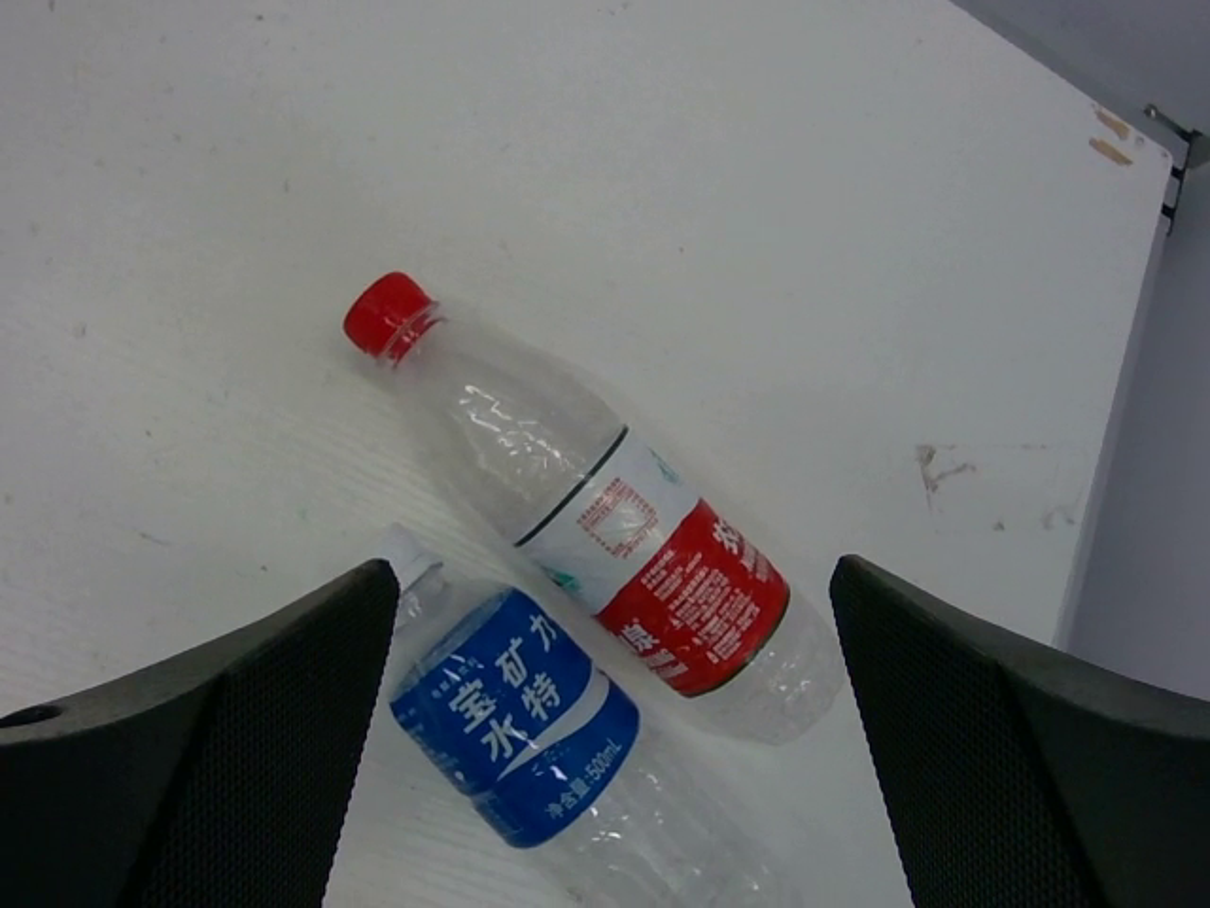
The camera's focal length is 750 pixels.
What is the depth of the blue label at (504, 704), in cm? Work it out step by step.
Real size: about 7.2 cm
Edge pixels: (442, 640), (594, 798)
Size in the image = sqrt((594 - 442)^2 + (798 - 640)^2) = 219 px
Distance from the camera = focal length * real size / size in the image = 750 * 7.2 / 219 = 24.7 cm
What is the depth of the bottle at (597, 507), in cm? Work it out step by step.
Real size: about 22.6 cm
Edge pixels: (360, 297), (825, 710)
Size in the image = sqrt((825 - 360)^2 + (710 - 297)^2) = 622 px
Distance from the camera = focal length * real size / size in the image = 750 * 22.6 / 622 = 27.3 cm
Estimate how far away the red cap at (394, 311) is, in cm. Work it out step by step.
Real size: about 3.0 cm
Edge pixels: (359, 348), (419, 287)
Size in the image = sqrt((419 - 359)^2 + (348 - 287)^2) = 86 px
Distance from the camera = focal length * real size / size in the image = 750 * 3.0 / 86 = 26.2 cm
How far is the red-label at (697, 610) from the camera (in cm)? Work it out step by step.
Real size: about 5.8 cm
Edge pixels: (649, 665), (754, 547)
Size in the image = sqrt((754 - 649)^2 + (665 - 547)^2) = 158 px
Distance from the camera = focal length * real size / size in the image = 750 * 5.8 / 158 = 27.5 cm
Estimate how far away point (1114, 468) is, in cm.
41.7
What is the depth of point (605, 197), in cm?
33.8
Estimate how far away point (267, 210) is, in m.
0.296
